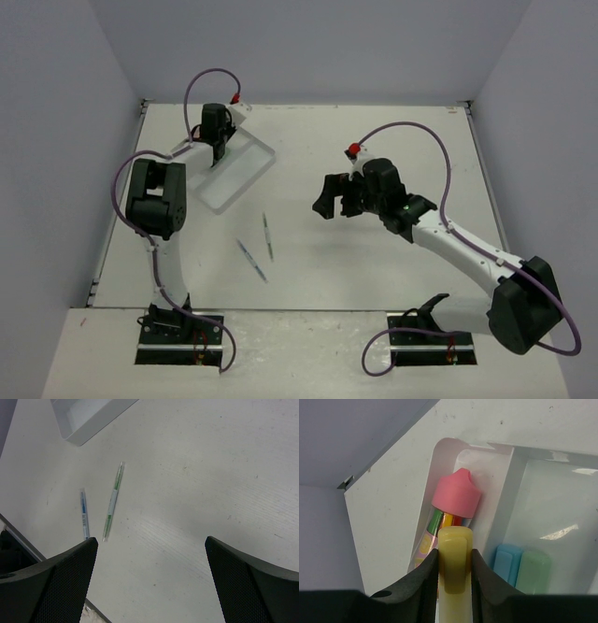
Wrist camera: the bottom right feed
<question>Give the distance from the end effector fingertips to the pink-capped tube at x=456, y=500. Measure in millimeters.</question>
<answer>59 millimeters from the fingertips.</answer>
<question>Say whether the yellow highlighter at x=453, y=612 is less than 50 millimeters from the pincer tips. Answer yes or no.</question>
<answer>yes</answer>
